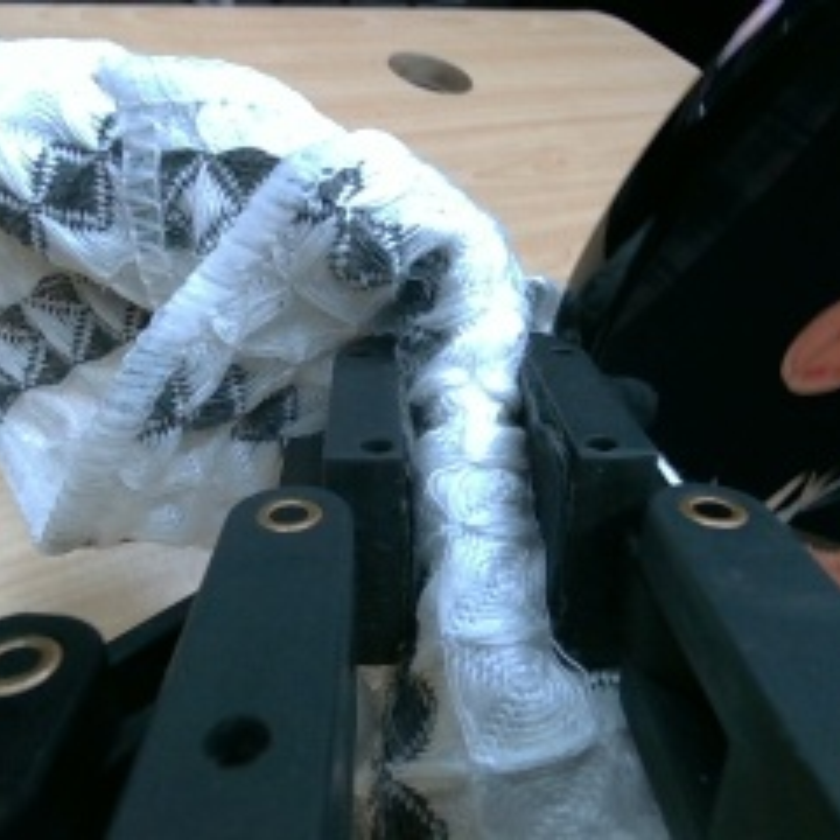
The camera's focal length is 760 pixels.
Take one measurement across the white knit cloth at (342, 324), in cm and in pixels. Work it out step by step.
True span ≈ 6.9 cm
Opposite edges: (150, 536), (459, 197)
Span in the image = √((459 - 150)² + (536 - 197)²) = 459 px
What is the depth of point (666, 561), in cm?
7.1
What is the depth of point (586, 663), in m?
0.08
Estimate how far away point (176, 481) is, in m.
0.11
